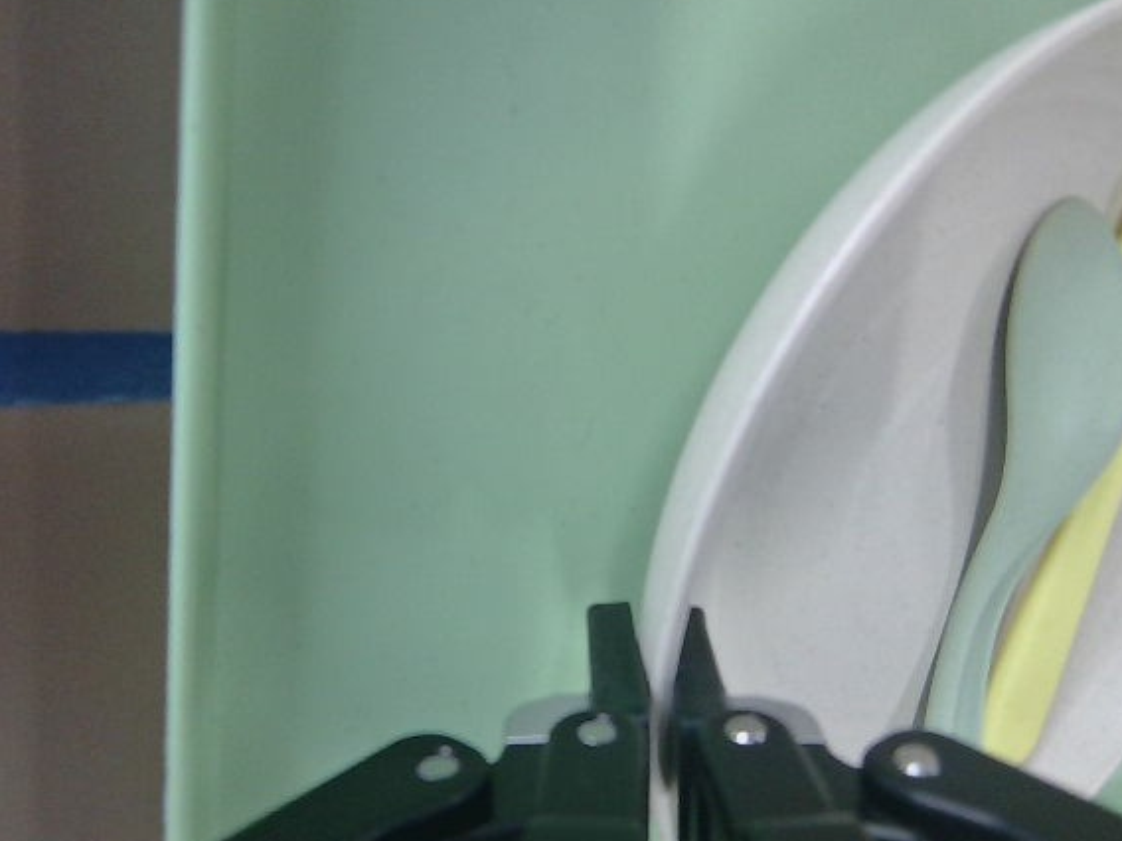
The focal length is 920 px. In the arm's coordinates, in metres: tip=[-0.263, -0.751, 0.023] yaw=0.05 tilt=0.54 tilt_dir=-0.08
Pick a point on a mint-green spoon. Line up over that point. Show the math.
Mint-green spoon: pixel (1075, 326)
Going straight down, the gripper lands at: (580, 612)
Offset right in the picture ≈ 0.099 m
Offset up in the picture ≈ 0.050 m
Picture right, in the arm's axes = (cos(yaw), sin(yaw)) = (cos(0.05), sin(0.05)) = (0.999, 0.050)
Picture up, in the arm's axes = (-sin(yaw), cos(yaw)) = (-0.050, 0.999)
Move = offset right × picture right + offset up × picture up = 0.099 × (0.999, 0.050) + 0.050 × (-0.050, 0.999) = (0.096, 0.055) m
Goal = tip + move = (-0.263, -0.751) + (0.096, 0.055) = (-0.167, -0.696) m
Length of the move = √(0.096² + 0.055²) = 0.111 m
Lined up before the move (within 0.02 m)? 0.111 ≥ 0.02, so no
